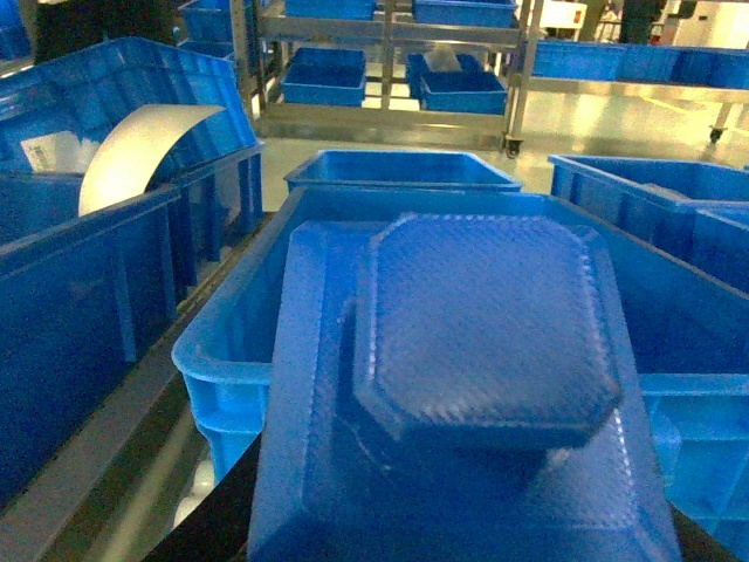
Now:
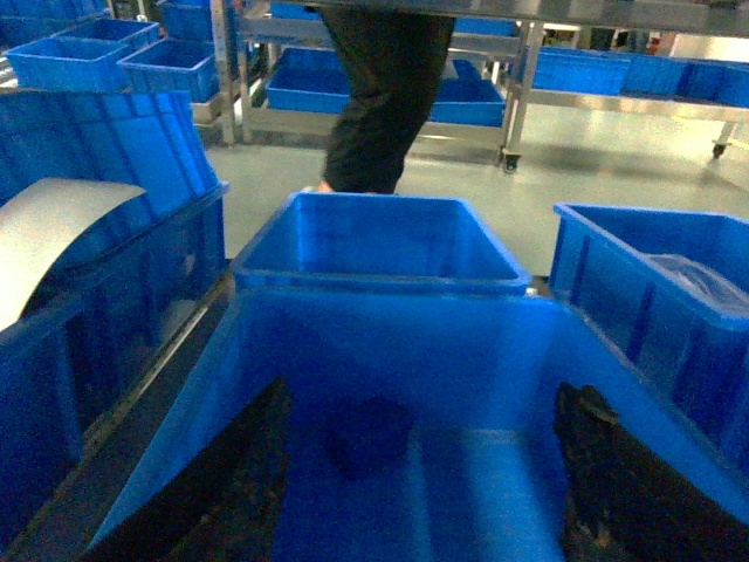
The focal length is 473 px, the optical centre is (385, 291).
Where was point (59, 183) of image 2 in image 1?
[159, 107]
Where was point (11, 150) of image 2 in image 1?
[122, 83]
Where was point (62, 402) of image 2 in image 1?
[166, 268]
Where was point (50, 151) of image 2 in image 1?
[148, 87]
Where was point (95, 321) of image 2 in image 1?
[182, 218]
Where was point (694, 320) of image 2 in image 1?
[656, 213]
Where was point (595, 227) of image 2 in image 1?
[581, 165]
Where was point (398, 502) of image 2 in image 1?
hidden
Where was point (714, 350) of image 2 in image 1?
[671, 233]
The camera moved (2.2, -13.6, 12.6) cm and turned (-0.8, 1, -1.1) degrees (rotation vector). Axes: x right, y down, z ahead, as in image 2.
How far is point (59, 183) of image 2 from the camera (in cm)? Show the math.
Same point in image 1: (159, 107)
Lens distortion: small
With the camera's turn undone = (159, 107) rotated by (0.8, -1, 1.1) degrees = (151, 93)
Parallax in x = 151 − 59 = 92 px
Pixels from centre = 151 − 385 = -234 px
Depth = (focal length × move right − pixels from centre × move ahead) ÷ parallax = (473 × 2.2 − (-234) × 12.6) ÷ 92 = (1040.6 − (-2948.4)) ÷ 92 = 3989 ÷ 92 = 43.4 cm
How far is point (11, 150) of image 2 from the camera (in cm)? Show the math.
Same point in image 1: (122, 83)
Lens distortion: small
With the camera's turn undone = (122, 83) rotated by (0.8, -1, 1.1) degrees = (114, 68)
Parallax in x = 114 − 11 = 103 px
Pixels from centre = 114 − 385 = -271 px
Depth = (focal length × move right − pixels from centre × move ahead) ÷ parallax = (473 × 2.2 − (-271) × 12.6) ÷ 103 = (1040.6 − (-3414.6)) ÷ 103 = 4455.2 ÷ 103 = 43.3 cm
